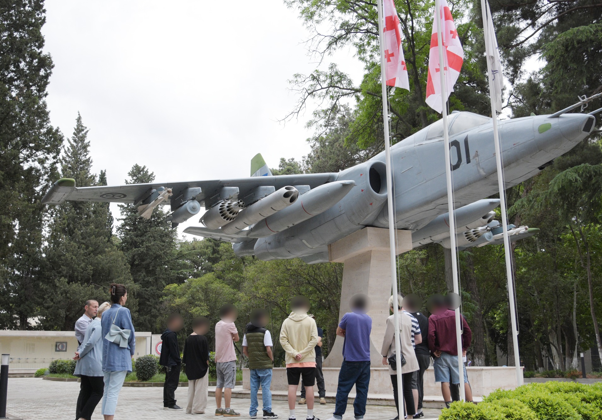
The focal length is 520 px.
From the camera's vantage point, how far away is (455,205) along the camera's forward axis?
12428mm

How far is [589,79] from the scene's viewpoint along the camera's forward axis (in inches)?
708

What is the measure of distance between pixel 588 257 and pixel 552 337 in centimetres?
943

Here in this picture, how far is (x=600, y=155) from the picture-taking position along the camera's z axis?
17.8 metres

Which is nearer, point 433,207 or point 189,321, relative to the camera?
point 433,207

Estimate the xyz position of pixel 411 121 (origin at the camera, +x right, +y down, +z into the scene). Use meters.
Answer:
(4.99, -3.98, 23.61)

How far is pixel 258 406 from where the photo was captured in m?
10.4

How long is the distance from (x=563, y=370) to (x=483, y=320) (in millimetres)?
5789

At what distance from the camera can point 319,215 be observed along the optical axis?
1388 centimetres

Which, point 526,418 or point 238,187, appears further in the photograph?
point 238,187

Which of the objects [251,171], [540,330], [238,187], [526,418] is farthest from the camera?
[540,330]

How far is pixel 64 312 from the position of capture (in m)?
44.4

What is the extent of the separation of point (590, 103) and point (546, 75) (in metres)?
2.58

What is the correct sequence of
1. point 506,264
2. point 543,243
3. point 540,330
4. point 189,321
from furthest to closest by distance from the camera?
1. point 189,321
2. point 540,330
3. point 543,243
4. point 506,264

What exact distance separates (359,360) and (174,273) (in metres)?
49.4

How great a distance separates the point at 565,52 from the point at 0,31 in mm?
20020

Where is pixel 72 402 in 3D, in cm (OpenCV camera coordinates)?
(-535, 450, 1223)

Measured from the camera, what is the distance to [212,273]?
41.5 m

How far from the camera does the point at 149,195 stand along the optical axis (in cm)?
1264

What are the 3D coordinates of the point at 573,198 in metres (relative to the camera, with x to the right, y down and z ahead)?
(8.83, -0.37, 16.88)

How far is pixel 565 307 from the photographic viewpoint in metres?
27.1

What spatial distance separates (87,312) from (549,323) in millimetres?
29390

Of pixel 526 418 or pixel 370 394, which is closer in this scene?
pixel 526 418
